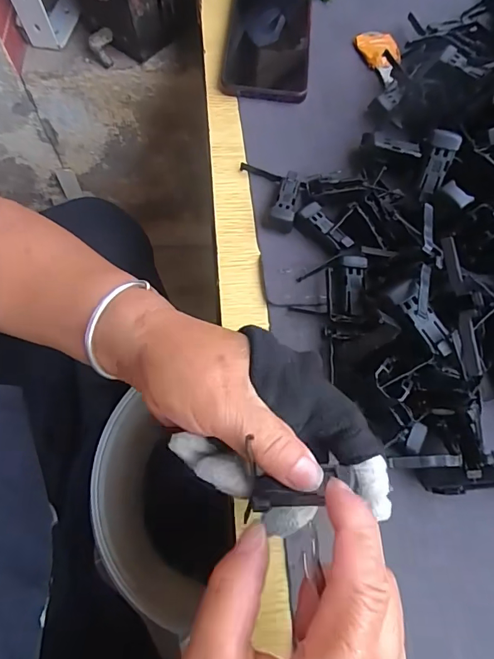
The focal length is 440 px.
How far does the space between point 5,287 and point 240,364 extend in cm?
17.3

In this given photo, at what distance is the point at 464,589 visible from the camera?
264 millimetres

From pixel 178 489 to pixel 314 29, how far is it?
0.59 m

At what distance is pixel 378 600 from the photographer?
160 mm

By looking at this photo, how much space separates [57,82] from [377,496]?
575 millimetres

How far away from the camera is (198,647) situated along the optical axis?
0.17m

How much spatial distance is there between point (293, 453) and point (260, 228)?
7.43 inches

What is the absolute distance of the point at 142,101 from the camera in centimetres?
56.1

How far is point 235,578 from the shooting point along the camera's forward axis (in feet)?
0.60

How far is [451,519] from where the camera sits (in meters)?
0.28

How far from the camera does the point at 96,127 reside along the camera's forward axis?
594mm

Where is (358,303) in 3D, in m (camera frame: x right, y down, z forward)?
(0.075, -0.018, 0.302)

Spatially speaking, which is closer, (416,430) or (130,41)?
(416,430)

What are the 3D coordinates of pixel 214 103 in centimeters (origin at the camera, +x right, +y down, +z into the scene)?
(-2.9, -20.1, 37.8)

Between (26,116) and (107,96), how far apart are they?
11.6 centimetres

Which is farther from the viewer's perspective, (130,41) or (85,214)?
(130,41)

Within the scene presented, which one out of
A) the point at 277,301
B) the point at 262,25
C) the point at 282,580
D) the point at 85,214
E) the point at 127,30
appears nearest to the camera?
the point at 282,580

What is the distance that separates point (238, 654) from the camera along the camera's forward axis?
0.17 meters

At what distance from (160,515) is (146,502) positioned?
27 millimetres

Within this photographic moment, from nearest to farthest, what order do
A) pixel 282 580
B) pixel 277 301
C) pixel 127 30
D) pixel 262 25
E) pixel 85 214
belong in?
pixel 282 580, pixel 277 301, pixel 85 214, pixel 127 30, pixel 262 25

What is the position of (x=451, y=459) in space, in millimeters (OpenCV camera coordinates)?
(110, 69, 250)

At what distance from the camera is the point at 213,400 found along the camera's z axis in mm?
202
